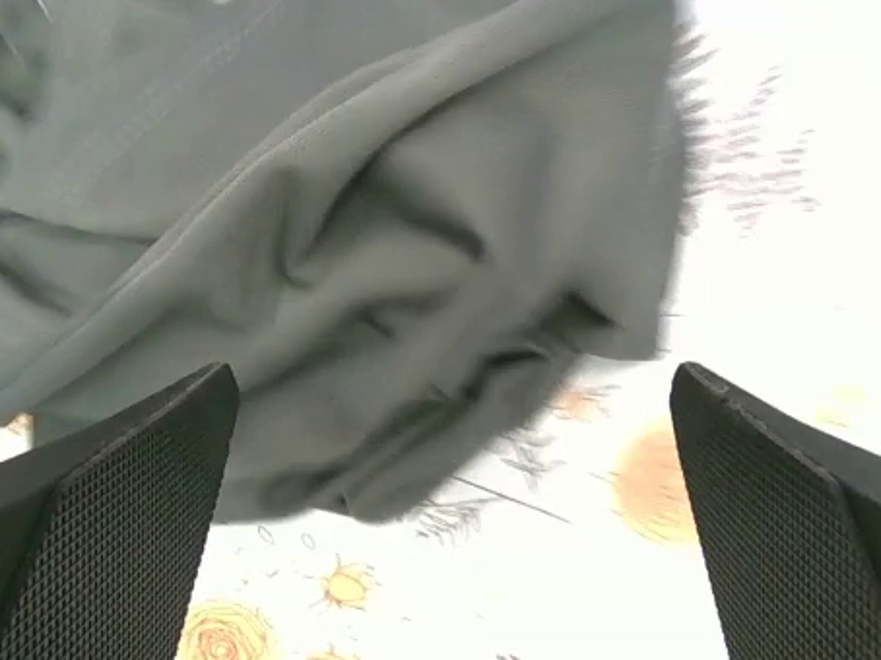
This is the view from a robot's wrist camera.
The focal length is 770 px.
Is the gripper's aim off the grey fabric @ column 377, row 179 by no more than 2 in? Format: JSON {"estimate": true}
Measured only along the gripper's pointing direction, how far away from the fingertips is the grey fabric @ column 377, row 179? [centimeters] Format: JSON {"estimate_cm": 4.1}
